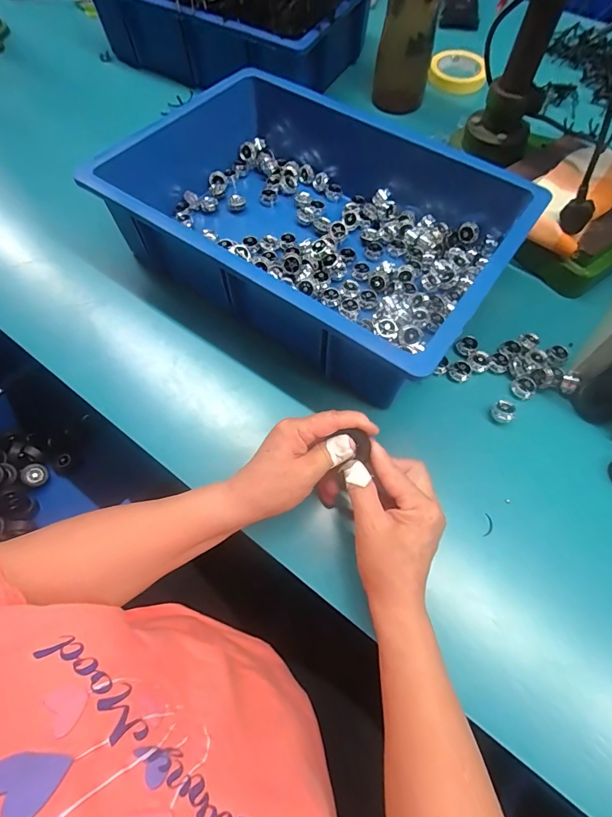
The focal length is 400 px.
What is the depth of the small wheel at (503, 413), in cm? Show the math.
Edge pixels: (489, 412), (515, 412)
True span: about 2.9 cm
Span in the image = 515 - 489 = 26 px
Distance from the camera = focal length * true span / span in the image = 400 * 2.9 / 26 = 44.6 cm
